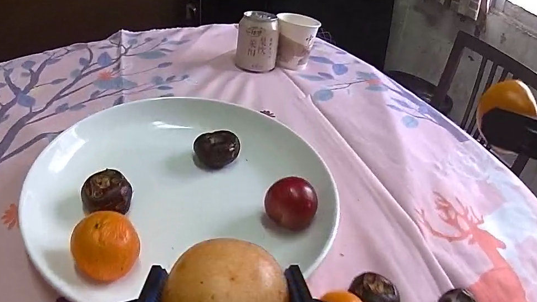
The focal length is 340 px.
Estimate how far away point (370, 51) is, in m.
1.438
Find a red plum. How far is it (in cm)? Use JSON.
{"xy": [290, 202], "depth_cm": 25.1}
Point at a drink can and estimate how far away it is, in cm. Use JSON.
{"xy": [257, 41], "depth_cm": 48.5}
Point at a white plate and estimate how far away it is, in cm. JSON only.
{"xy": [174, 159], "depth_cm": 32.8}
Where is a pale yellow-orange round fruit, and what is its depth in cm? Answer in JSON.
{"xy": [225, 301], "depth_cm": 9.5}
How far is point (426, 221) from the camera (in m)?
0.292
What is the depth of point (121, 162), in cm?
31.7
